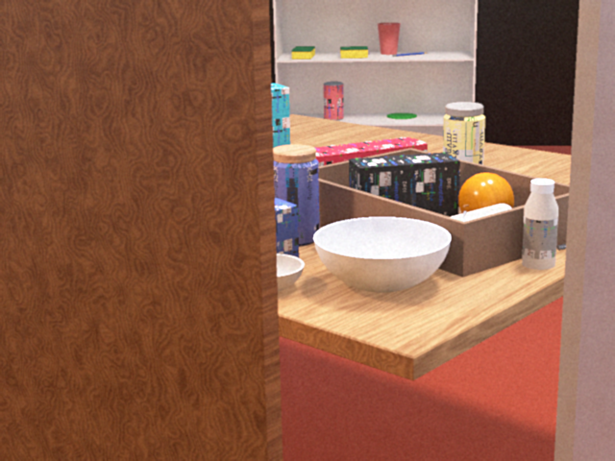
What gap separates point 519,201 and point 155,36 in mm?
840

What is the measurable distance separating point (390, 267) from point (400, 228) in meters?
0.17

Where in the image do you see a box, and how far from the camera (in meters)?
(410, 180), 1.603 meters

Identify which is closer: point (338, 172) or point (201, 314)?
point (201, 314)

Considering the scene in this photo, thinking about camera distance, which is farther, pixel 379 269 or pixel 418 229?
pixel 418 229

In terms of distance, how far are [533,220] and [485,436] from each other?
0.95 meters

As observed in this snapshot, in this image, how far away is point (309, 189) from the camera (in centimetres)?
151.0

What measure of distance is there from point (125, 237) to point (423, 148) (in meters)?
0.91

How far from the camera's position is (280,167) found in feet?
4.92

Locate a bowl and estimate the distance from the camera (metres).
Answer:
(381, 244), 1.442 metres

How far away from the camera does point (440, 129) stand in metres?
3.55

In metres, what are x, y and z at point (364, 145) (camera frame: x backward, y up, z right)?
(-1.840, 0.150, 0.101)

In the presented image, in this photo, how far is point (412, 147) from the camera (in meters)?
1.84

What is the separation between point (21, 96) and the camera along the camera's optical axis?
1104 mm

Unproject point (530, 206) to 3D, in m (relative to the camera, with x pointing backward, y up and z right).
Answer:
(-1.400, 0.032, 0.301)

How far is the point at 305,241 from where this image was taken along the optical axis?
152.8cm

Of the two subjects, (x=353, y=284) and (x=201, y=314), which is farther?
(x=353, y=284)

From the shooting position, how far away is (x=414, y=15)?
11.295 feet

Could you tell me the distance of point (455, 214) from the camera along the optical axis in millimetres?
1636
